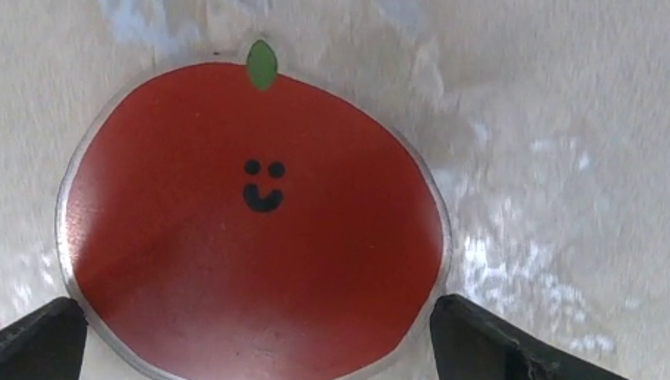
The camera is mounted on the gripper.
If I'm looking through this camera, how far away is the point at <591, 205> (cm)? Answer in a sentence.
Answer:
Relative to the camera, the point at <591, 205> sits at a depth of 15.2 centimeters.
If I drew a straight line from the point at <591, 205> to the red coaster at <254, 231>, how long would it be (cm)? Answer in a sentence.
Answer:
The point at <591, 205> and the red coaster at <254, 231> are 7.7 centimeters apart.
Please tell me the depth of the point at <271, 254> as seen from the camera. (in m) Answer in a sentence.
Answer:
Along the camera's viewing axis, the point at <271, 254> is 0.137 meters out.
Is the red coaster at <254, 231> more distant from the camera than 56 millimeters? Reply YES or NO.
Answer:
YES
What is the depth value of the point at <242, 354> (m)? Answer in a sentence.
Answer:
The point at <242, 354> is at a depth of 0.145 meters.
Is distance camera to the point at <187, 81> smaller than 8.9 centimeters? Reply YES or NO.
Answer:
NO
